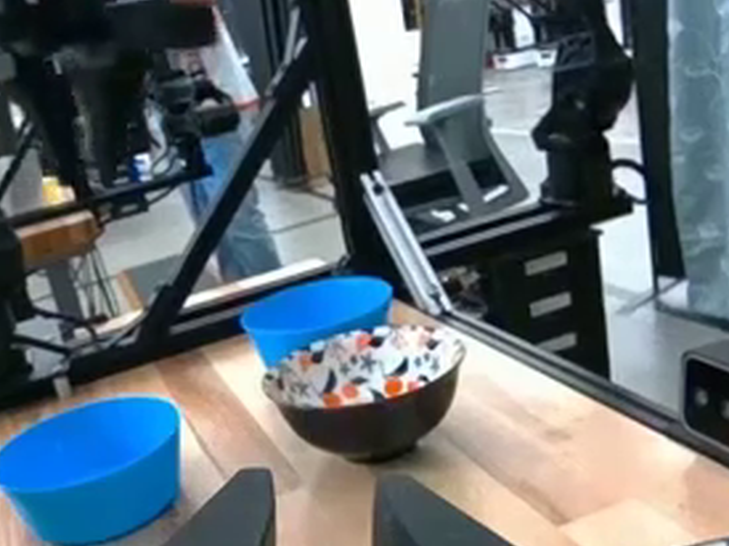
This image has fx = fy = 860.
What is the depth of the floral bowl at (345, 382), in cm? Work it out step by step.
Real size ≈ 12.7 cm
Edges: (266, 393), (454, 393)
Apparent size = 454 - 266 = 188 px
Depth = focal length · real size / apparent size = 860 · 12.7 / 188 = 58.1 cm
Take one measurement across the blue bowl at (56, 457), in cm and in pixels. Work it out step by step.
Real size ≈ 10.6 cm
Edges: (13, 500), (179, 445)
Apparent size = √((179 - 13)² + (500 - 445)²) = 175 px
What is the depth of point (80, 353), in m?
0.856
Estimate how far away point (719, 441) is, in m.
0.495
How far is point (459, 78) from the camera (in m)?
3.510
